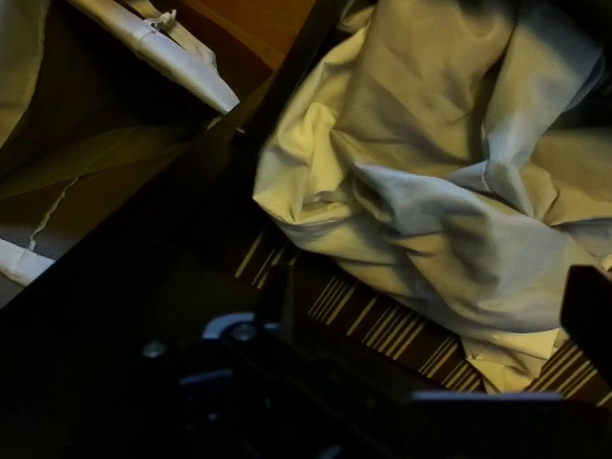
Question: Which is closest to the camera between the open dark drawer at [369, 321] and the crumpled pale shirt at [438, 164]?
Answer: the crumpled pale shirt

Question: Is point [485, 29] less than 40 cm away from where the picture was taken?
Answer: yes

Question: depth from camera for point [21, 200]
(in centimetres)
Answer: 90.4 cm

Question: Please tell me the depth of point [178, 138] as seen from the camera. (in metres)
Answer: 1.170 m

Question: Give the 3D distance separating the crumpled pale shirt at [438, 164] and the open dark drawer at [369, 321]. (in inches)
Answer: 8.9 in

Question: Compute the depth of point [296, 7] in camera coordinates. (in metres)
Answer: 1.140 m

